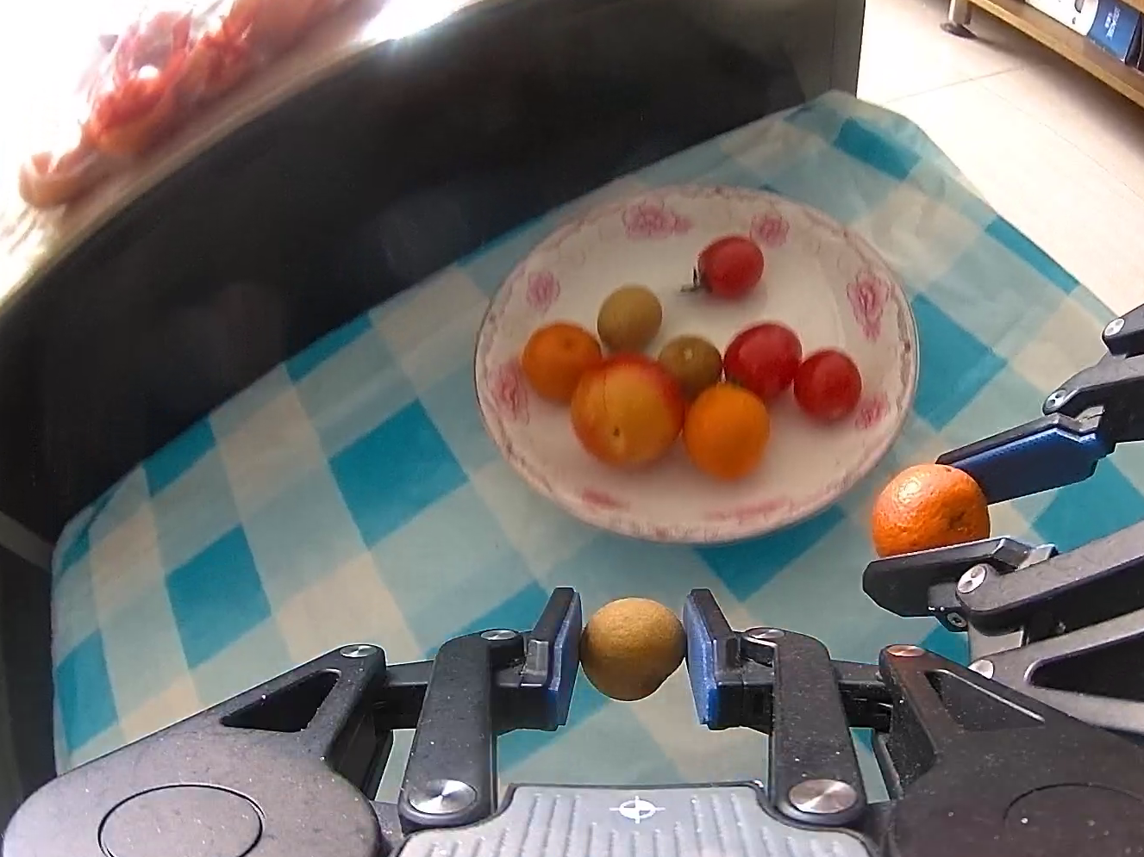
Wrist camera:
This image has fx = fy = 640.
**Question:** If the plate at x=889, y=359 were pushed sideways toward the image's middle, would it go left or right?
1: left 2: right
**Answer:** 1

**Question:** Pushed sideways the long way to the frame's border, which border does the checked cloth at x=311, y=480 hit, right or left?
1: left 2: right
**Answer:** 2

